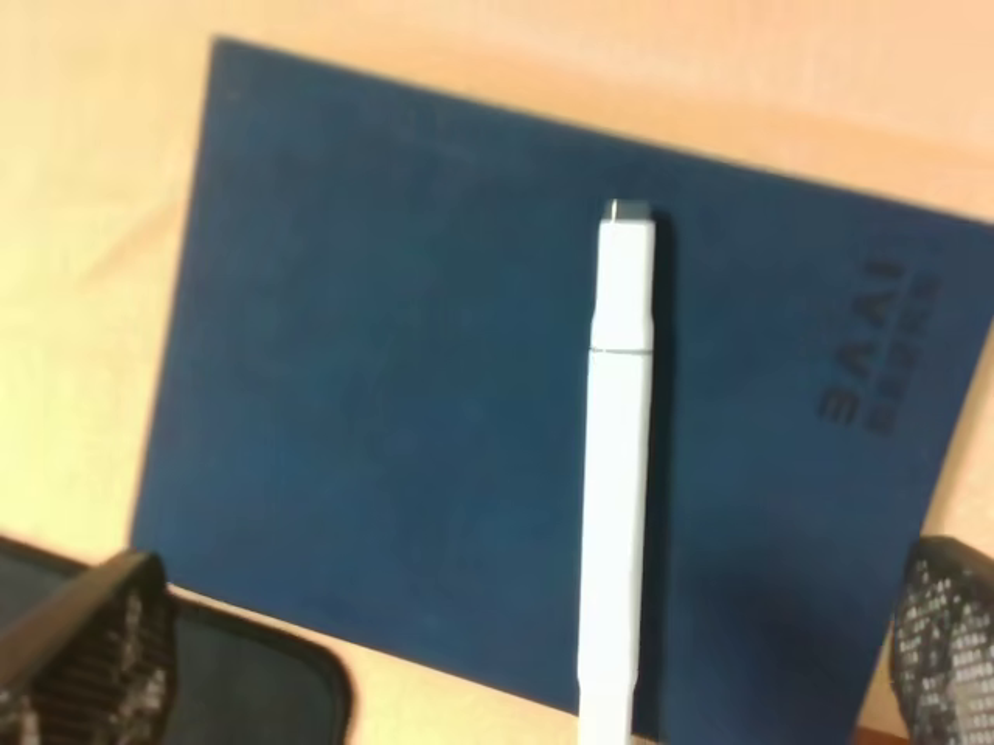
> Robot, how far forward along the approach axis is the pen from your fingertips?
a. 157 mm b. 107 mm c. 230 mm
b.
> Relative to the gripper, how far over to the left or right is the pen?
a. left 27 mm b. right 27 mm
b.
